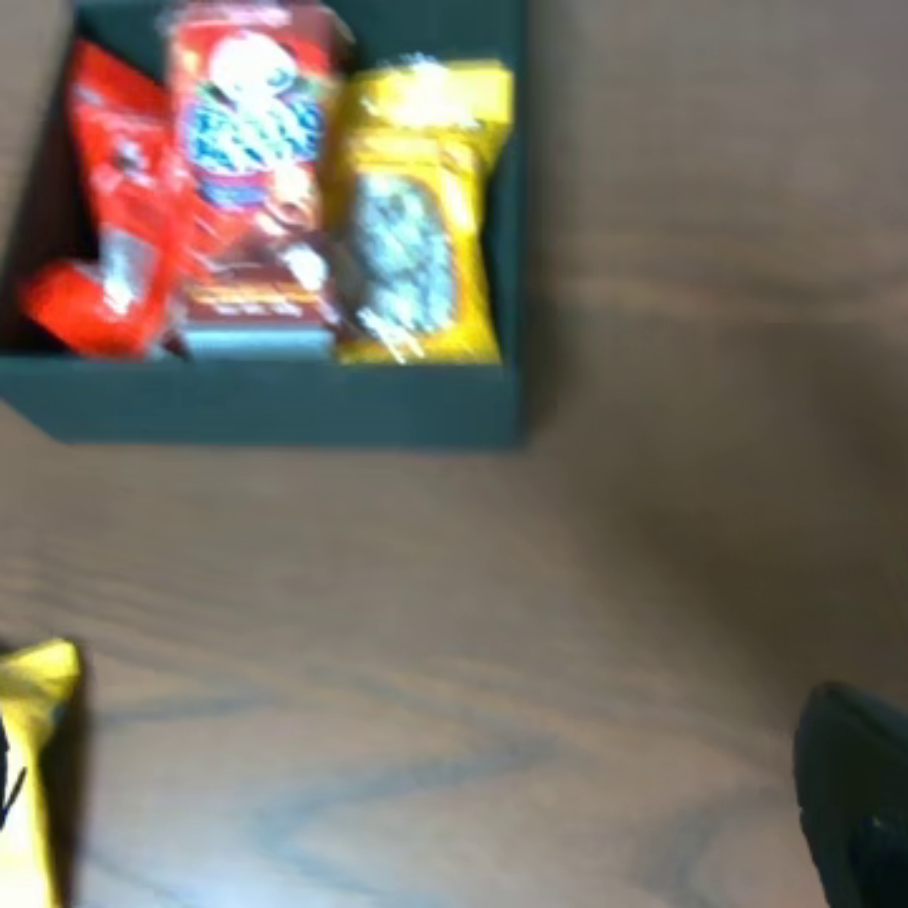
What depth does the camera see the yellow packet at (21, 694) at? approximately 0.305 meters
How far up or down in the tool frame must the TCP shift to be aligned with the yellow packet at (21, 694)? down: 0.139 meters
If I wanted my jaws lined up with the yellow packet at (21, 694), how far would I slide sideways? left: 0.139 meters
